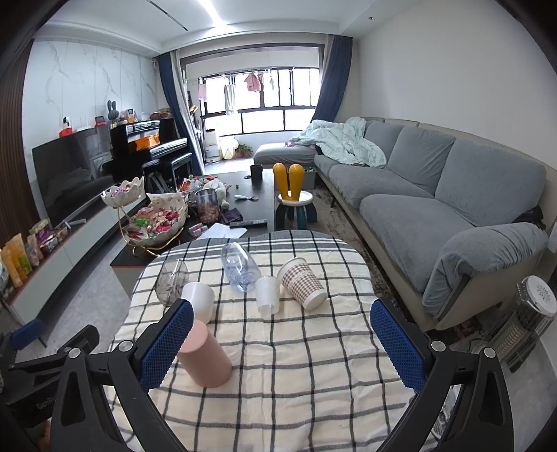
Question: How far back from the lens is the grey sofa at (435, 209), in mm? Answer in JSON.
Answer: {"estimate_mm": 966}

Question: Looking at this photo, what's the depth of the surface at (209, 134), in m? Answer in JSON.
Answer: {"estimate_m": 4.191}

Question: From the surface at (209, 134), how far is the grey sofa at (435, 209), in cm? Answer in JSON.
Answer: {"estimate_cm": 460.7}

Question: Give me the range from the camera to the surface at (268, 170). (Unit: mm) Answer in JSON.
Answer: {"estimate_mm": 1689}

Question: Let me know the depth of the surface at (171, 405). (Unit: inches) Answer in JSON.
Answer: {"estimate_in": 8.9}

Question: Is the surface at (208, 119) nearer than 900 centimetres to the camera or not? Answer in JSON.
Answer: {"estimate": true}

